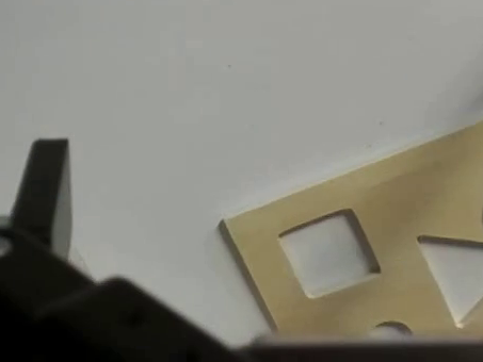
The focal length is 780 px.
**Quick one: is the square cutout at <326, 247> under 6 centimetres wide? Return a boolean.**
True

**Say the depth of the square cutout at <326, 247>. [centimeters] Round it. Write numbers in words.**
Thirty-five centimetres.

